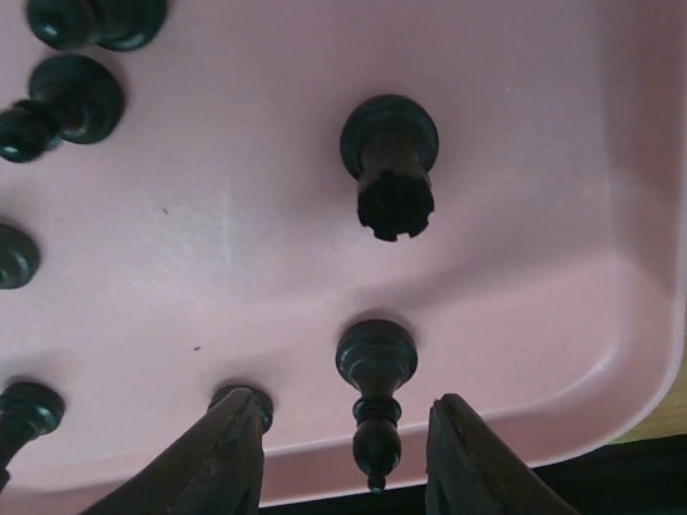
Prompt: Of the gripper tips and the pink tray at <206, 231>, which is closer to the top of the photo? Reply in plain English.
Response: The pink tray at <206, 231> is nearer the top of the photo than the gripper tips.

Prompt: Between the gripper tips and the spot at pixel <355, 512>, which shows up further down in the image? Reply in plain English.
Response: In the image, the spot at pixel <355, 512> appears further down.

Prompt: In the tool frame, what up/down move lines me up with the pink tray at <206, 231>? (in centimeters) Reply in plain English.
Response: The up/down move of the end effector in its own frame that lines it up with the pink tray at <206, 231> is 2.9 centimeters up.

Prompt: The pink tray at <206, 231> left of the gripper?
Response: yes

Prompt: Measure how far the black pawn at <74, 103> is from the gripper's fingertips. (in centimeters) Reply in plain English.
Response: The black pawn at <74, 103> is located 7.5 centimeters from the end effector's fingertips.

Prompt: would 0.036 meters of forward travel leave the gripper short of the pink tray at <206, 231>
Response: no

